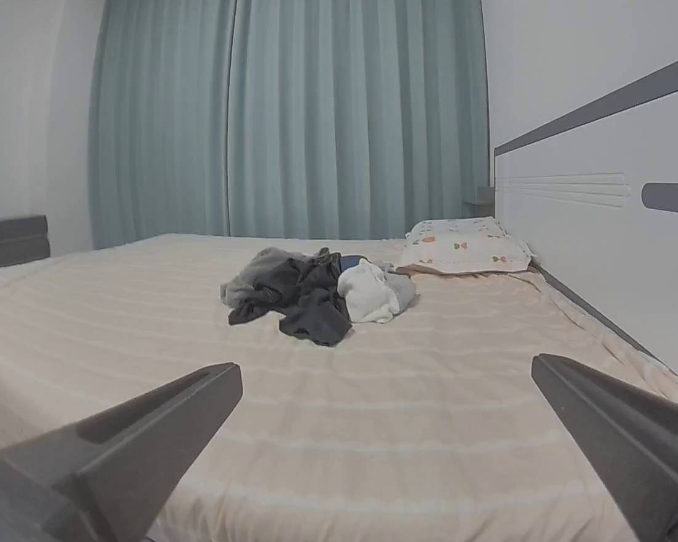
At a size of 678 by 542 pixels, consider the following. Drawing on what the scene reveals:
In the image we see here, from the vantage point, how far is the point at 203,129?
204.4 cm

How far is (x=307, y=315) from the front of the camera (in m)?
0.700

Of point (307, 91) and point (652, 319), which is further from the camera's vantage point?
point (307, 91)

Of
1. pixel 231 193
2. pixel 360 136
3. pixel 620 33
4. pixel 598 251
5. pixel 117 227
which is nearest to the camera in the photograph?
pixel 620 33

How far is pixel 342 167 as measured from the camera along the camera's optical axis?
6.158 ft

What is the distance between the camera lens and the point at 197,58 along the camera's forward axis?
6.319 feet

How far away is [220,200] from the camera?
213.4 centimetres

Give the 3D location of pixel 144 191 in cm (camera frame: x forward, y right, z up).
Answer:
(231.4, -156.5, 56.8)

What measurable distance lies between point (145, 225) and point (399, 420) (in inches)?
103.85

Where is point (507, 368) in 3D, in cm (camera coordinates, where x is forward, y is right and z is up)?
(46.0, 25.8, -16.2)

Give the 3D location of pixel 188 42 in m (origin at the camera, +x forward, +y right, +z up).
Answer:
(1.914, -1.195, 1.636)

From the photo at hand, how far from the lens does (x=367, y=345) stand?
23.37 inches

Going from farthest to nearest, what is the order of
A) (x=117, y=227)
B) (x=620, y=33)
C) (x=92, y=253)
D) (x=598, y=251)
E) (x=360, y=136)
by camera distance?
(x=117, y=227), (x=360, y=136), (x=92, y=253), (x=598, y=251), (x=620, y=33)

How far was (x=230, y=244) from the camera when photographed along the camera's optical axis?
160.9 cm

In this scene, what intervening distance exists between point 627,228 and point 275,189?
1.900 m

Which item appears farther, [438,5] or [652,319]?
[438,5]

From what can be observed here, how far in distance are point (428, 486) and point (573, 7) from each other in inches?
36.20

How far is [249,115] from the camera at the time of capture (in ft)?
6.346

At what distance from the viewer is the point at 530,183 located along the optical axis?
89.7cm

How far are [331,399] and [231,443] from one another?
145mm

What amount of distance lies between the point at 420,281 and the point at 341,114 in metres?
1.331

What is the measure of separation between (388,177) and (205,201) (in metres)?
1.302

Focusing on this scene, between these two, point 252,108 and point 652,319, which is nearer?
point 652,319
